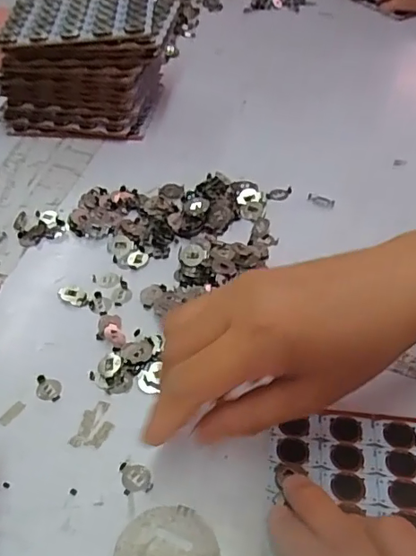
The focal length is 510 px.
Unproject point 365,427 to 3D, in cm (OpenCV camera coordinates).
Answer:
(9.3, 8.9, 29.7)

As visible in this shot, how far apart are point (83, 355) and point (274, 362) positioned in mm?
167

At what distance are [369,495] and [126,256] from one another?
252 mm

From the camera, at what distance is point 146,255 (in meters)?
0.413

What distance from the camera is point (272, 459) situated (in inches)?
10.96

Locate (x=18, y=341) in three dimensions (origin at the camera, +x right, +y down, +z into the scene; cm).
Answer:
(-13.5, 4.6, 35.1)

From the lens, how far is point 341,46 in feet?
2.394

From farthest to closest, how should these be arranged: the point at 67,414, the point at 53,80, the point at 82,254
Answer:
the point at 53,80, the point at 82,254, the point at 67,414

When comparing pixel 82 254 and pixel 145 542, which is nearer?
pixel 145 542

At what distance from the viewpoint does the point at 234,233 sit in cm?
43.8

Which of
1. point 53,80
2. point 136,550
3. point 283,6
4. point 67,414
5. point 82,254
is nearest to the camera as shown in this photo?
point 136,550

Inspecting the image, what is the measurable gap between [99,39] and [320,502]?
0.453 meters

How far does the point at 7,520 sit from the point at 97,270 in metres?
0.204

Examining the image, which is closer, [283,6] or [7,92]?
[7,92]

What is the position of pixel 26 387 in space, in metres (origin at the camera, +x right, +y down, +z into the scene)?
(-0.121, 0.073, 0.324)

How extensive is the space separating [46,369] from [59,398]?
27 mm

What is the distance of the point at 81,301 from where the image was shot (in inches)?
14.88

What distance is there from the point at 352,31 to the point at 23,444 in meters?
0.686

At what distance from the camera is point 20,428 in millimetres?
301

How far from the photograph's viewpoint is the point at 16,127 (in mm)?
565

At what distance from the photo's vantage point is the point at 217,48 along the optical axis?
2.285ft

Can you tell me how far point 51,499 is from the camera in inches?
10.49

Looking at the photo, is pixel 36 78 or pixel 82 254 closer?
pixel 82 254
